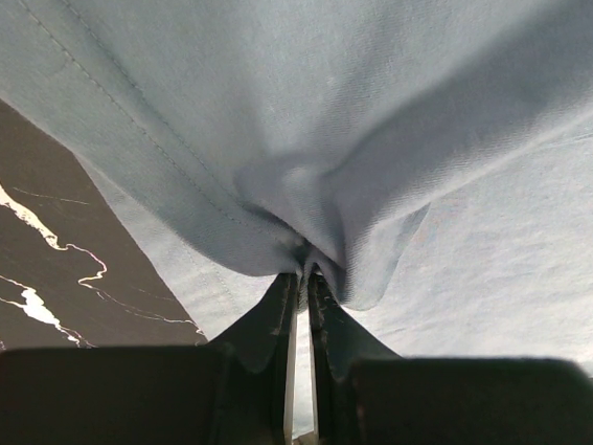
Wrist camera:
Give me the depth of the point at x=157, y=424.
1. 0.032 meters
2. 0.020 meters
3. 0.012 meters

1. 0.032 meters

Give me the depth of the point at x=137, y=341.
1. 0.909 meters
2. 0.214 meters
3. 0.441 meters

2. 0.214 meters

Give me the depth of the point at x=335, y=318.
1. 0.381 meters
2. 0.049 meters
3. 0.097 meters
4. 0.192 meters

3. 0.097 meters

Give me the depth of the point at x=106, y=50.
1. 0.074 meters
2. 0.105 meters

2. 0.105 meters

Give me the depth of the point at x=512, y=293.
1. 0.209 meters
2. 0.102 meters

1. 0.209 meters

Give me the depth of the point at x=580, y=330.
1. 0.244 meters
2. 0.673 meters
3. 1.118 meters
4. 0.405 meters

1. 0.244 meters

